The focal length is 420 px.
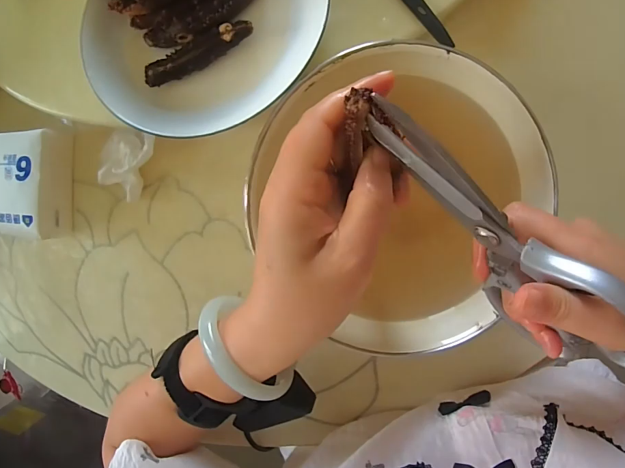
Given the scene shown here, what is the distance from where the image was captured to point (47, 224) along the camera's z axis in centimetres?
31.2

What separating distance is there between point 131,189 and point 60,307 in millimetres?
156

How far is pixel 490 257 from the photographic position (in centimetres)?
19.8

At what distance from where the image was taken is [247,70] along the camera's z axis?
0.906ft

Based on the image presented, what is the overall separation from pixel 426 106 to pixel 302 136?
0.141m

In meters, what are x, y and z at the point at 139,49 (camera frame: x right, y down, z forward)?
(-0.137, -0.137, 0.281)

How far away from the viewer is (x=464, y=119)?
279mm

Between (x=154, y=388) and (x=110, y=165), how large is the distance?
18.7 cm

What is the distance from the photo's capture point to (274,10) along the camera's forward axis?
27.3 cm

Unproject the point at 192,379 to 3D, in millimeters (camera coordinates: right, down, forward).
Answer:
(-75, 92, 245)

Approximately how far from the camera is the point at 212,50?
0.864 feet

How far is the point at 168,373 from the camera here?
0.247 meters

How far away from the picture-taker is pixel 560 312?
0.530 feet

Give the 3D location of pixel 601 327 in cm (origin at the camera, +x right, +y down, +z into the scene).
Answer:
(13.1, 4.8, 15.7)

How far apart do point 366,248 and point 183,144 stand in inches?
8.60

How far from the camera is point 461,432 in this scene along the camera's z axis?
0.256 m
